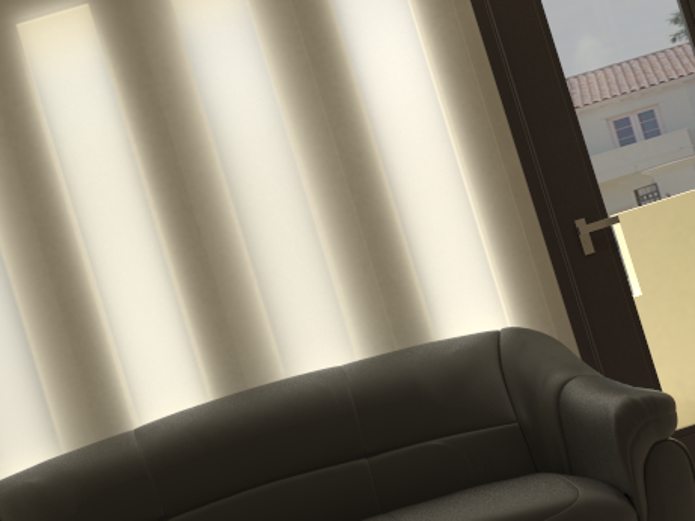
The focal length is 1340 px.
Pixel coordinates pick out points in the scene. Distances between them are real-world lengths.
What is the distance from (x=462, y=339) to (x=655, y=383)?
2.75 feet

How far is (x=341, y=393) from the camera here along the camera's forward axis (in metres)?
4.37

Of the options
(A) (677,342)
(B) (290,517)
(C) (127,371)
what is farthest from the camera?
(A) (677,342)

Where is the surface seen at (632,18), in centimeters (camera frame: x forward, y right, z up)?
(501, 103, 88)

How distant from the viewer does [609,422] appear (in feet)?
12.6

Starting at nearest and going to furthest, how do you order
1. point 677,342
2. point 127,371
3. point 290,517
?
point 290,517 < point 127,371 < point 677,342

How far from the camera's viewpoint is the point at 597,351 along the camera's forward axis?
4912 millimetres

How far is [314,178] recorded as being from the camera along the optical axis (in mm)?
4767

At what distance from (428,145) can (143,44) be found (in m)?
1.08

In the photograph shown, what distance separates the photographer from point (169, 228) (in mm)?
4695

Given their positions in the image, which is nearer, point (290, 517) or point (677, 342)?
point (290, 517)

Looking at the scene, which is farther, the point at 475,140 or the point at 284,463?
the point at 475,140

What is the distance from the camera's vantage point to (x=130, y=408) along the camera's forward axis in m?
4.65

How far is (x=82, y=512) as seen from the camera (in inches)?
165

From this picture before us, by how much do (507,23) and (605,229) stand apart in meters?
0.83

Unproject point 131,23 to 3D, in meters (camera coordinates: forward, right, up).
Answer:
(4.71, -0.76, 0.84)

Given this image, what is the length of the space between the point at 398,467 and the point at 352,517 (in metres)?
0.22

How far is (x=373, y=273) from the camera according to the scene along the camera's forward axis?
4.78 metres

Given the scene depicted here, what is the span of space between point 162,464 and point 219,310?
669mm

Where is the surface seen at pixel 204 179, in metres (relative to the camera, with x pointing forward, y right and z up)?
(4.72, -0.51, 0.29)

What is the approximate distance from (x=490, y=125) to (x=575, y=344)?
836mm

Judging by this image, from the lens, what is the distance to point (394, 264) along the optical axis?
4790 millimetres

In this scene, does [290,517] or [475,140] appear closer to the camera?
[290,517]
